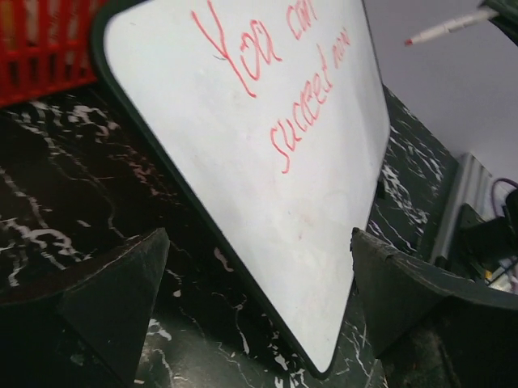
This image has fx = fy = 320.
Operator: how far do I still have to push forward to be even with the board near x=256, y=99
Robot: around 9.2 cm
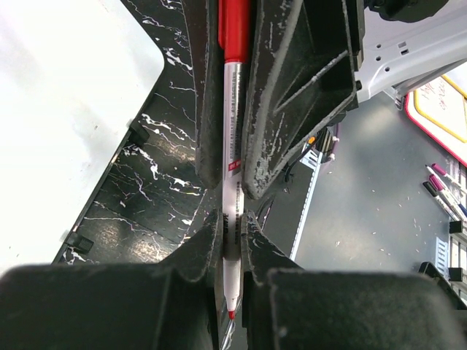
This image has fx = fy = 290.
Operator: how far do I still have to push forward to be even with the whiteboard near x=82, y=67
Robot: around 20.7 cm
